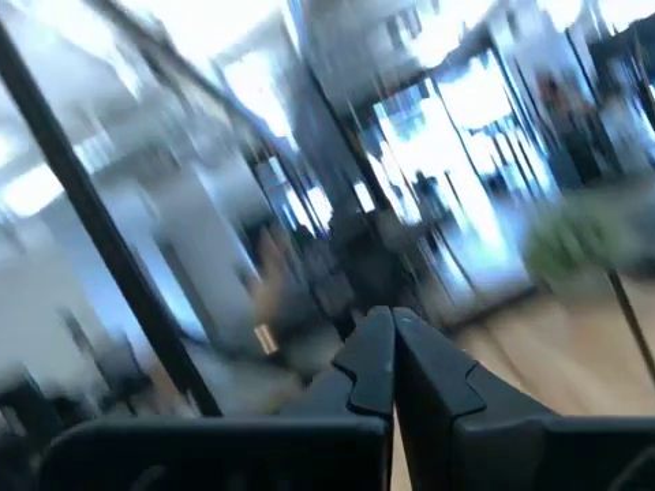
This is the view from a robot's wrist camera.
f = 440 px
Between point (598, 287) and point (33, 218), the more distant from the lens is point (33, 218).
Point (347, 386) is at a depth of 66 mm.
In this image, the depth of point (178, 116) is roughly 2017 mm.
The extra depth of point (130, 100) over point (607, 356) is 1540 mm.
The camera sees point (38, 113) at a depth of 716 mm.
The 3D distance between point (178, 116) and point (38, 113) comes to 1370 mm.
